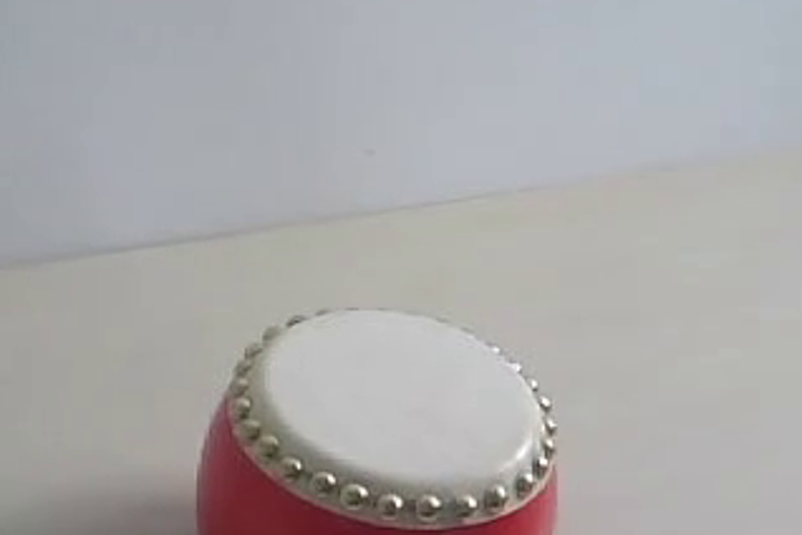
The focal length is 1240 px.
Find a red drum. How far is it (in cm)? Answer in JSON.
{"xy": [377, 465], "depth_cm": 40.1}
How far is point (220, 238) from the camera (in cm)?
72.4
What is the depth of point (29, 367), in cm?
59.7
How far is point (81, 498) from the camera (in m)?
0.53
